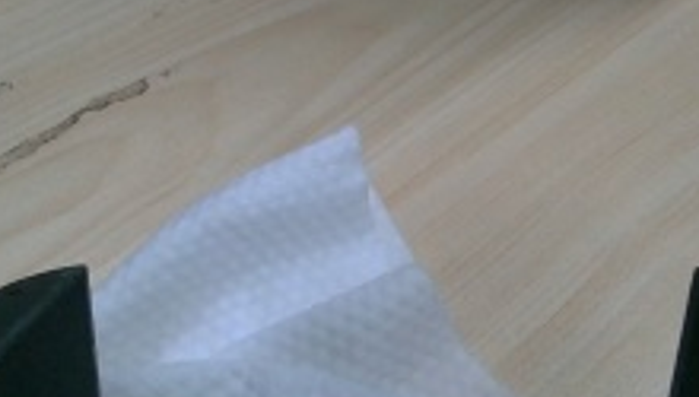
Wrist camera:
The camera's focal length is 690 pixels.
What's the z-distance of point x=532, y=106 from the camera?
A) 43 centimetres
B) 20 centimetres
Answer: B
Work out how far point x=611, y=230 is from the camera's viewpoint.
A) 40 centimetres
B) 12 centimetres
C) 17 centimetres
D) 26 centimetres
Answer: C
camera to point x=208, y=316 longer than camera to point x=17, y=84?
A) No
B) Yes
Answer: A
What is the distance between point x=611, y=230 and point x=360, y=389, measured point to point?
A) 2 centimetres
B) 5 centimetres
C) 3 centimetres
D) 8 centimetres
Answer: D
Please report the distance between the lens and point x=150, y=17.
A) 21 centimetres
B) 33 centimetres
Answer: A
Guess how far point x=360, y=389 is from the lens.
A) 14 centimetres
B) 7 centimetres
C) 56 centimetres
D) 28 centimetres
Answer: A
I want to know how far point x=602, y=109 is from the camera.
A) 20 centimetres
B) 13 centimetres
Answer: A
